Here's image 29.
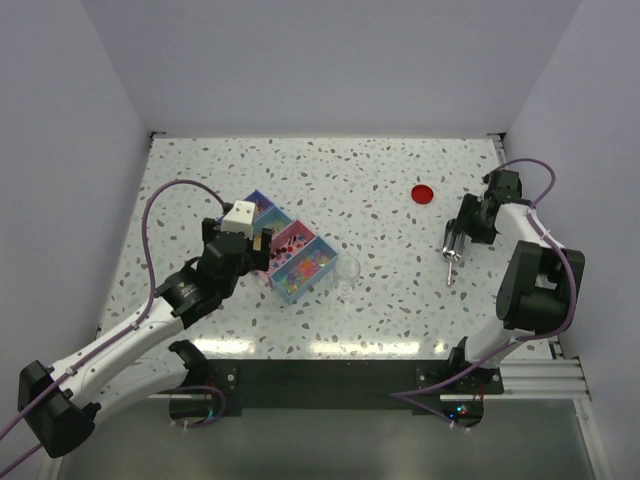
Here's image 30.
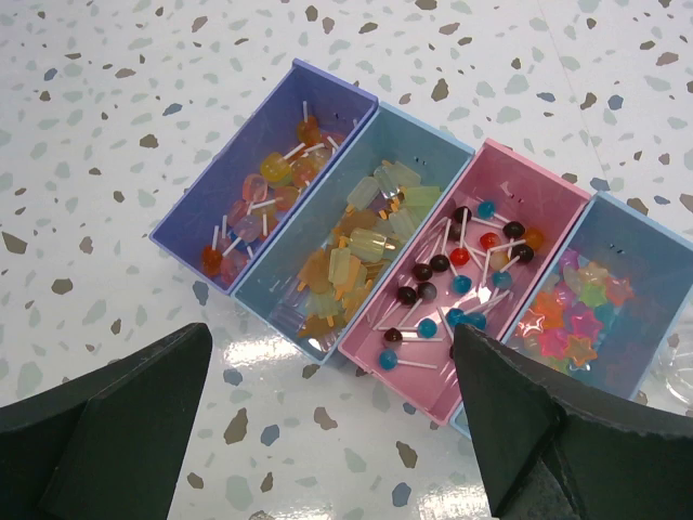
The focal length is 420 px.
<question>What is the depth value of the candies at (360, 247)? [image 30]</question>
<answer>32.0 cm</answer>
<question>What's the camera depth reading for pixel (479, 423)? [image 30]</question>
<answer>11.3 cm</answer>
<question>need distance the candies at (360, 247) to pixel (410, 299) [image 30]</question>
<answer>5.4 cm</answer>
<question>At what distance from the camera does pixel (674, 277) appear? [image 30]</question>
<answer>26.1 cm</answer>
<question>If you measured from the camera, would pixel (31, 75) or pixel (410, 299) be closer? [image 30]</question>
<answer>pixel (410, 299)</answer>
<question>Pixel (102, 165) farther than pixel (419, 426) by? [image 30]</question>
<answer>8.9 cm</answer>
